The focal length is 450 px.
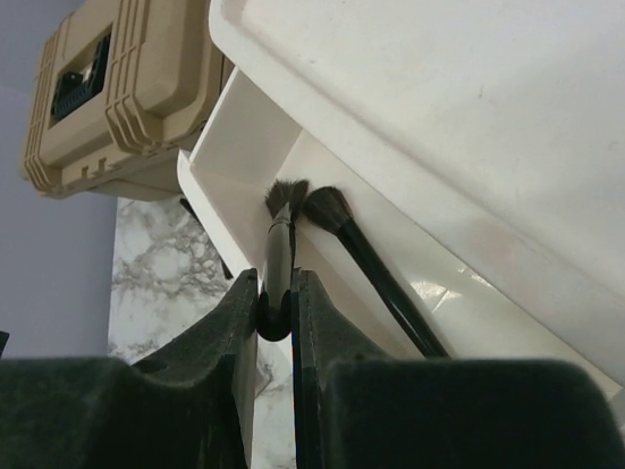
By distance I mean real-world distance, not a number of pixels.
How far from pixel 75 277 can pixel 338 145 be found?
83.1 centimetres

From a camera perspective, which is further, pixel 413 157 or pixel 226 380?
pixel 413 157

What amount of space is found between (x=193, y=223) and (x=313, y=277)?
57.5 centimetres

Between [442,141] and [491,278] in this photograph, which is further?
[442,141]

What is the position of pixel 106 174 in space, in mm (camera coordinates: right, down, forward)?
(-241, -70, 510)

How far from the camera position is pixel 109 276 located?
2.939 ft

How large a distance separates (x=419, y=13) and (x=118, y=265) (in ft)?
2.617

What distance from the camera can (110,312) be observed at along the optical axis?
2.711 feet

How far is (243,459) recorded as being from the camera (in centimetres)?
9.4

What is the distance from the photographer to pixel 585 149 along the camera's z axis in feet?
0.381

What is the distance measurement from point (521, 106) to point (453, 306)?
4.39 inches

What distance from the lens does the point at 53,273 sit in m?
0.816

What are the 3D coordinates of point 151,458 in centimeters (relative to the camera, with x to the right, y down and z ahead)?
(-1.8, 2.5, 5.0)

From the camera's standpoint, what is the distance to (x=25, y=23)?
2.205 feet

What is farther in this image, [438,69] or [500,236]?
[438,69]

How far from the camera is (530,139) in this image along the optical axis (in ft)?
0.414

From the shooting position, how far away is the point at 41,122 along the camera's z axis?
0.564 m

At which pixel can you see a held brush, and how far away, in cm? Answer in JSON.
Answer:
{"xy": [276, 253], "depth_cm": 14.6}
